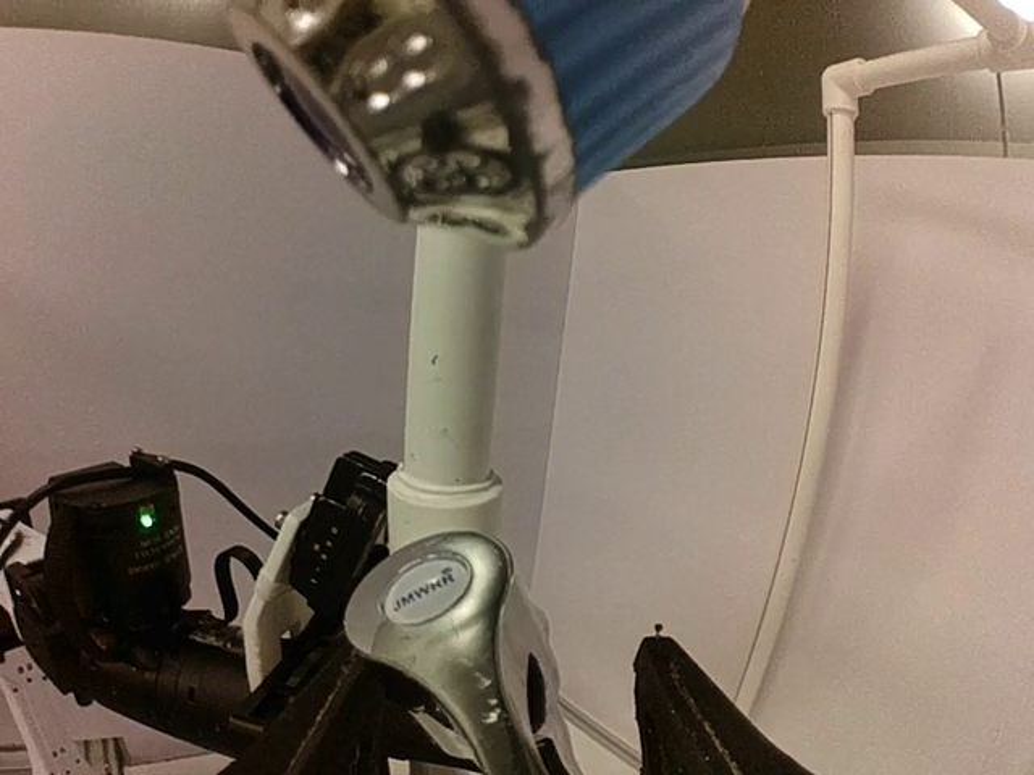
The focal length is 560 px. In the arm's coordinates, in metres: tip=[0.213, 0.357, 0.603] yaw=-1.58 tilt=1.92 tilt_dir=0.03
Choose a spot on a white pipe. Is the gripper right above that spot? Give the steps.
White pipe: at (446, 488)
Where the gripper would land: (503, 756)
Gap right in the image ≈ -0.020 m
Gap up in the image ≈ 0.055 m
Image right, in the arm's axes = (cos(yaw), sin(yaw)) = (cos(-1.58), sin(-1.58)) = (-0.009, -1.000)
Image up, in the arm's axes = (-sin(yaw), cos(yaw)) = (1.000, -0.009)
Move = gap right × image right + gap up × image up = -0.020 × (-0.009, -1.000) + 0.055 × (1.000, -0.009) = (0.055, 0.020) m
New position = tip + move = (0.213, 0.357) + (0.055, 0.020) = (0.268, 0.377) m
Length of the move = √(0.055² + 0.020²) = 0.059 m
Lined up (within 0.02 m)? 0.059 ≥ 0.02, so no
